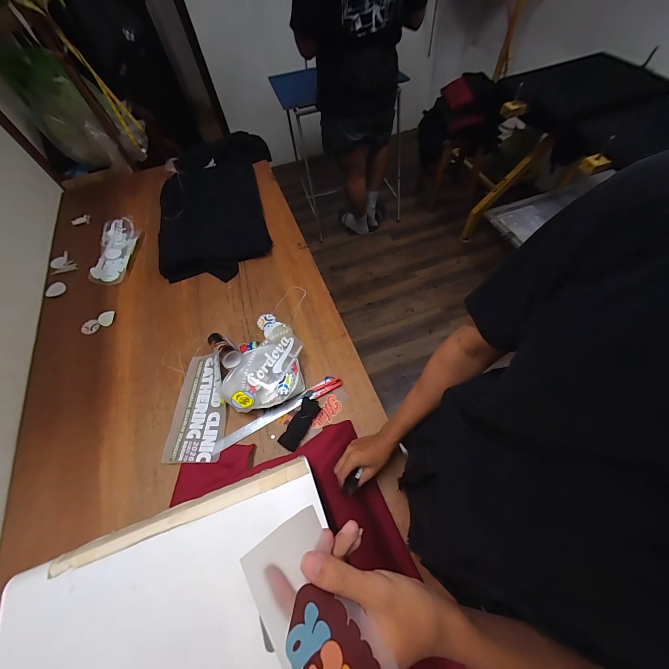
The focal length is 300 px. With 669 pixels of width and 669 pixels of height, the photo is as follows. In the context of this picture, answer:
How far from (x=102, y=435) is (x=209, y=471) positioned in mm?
319

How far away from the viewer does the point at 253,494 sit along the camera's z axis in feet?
1.689

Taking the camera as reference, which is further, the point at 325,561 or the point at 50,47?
the point at 50,47

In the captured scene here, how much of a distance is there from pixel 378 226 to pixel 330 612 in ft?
7.284

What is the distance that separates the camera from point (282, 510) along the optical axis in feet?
1.640

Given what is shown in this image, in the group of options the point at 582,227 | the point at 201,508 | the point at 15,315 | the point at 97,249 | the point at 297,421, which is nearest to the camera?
the point at 582,227

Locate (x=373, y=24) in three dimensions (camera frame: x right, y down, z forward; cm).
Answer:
(15.9, -127.0, 121.8)

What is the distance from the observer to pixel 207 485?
0.671 meters

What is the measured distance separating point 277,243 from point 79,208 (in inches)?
37.53

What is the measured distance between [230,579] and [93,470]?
0.495 meters

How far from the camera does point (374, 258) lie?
202.4 centimetres

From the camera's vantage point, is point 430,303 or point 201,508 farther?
point 430,303

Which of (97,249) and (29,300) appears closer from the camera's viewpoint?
(29,300)

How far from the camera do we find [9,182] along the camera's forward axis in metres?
1.127

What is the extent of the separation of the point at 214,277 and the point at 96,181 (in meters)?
0.867

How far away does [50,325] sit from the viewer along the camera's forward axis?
0.957 metres

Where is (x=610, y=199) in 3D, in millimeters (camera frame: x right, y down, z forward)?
(213, -104, 229)

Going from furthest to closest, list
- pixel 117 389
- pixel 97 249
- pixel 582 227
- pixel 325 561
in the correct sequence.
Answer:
pixel 97 249, pixel 117 389, pixel 582 227, pixel 325 561

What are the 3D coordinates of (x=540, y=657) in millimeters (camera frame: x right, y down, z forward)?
(163, 255, 235)

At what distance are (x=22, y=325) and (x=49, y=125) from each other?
34.21 inches

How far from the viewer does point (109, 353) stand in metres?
0.872

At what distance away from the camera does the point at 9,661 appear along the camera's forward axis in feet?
1.372

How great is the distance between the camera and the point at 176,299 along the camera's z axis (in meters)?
0.968
